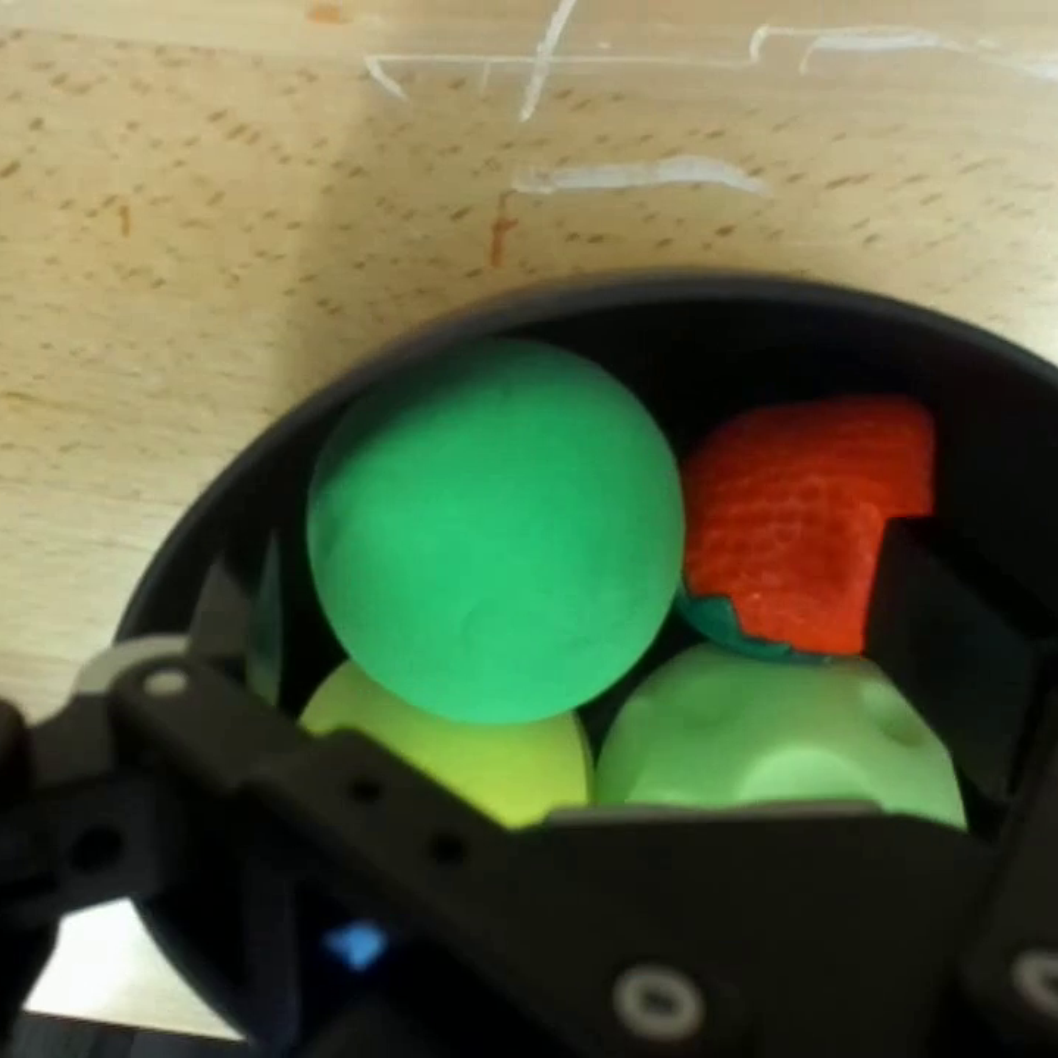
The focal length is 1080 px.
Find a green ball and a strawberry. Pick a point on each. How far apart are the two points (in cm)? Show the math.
Green ball: pixel (494, 531), depth ≈ 15.9 cm
Strawberry: pixel (803, 516), depth ≈ 17.4 cm
Gap across the image ≈ 5.1 cm
Depth gap = 17.4 − 15.9 = 1.5 cm
Distance = √(gap across the image² + depth gap²) = √(5.1² + 1.5²) = 5.3 cm
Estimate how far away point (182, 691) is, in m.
0.112
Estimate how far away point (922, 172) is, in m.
0.178
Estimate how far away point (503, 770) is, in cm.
18.6
